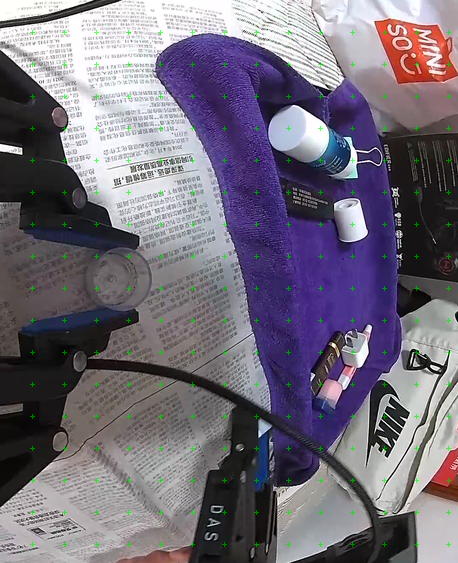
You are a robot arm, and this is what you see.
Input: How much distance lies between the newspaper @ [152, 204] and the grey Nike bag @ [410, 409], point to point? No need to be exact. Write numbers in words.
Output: Forty-one centimetres.
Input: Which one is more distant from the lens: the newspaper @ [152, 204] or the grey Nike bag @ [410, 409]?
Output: The grey Nike bag.
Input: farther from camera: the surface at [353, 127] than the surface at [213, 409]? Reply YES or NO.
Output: YES.
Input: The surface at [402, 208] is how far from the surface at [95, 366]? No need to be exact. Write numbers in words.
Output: Forty-two centimetres.
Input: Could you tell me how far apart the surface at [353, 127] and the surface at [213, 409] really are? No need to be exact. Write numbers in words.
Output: Thirty centimetres.
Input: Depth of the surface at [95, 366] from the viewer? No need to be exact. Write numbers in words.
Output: Eleven centimetres.
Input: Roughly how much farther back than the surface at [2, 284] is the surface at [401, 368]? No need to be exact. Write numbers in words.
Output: Twenty-three centimetres.
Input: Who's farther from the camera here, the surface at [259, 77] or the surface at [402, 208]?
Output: The surface at [402, 208].
